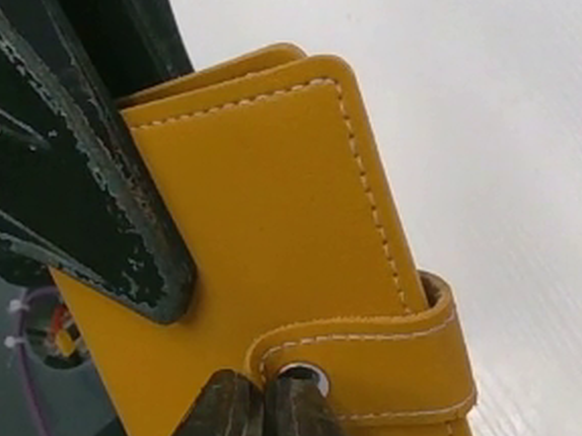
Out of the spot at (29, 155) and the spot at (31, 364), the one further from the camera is the spot at (31, 364).
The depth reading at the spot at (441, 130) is 50.4 cm.
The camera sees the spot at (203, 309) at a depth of 15.5 cm.
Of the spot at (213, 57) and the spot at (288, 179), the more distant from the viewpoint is the spot at (213, 57).
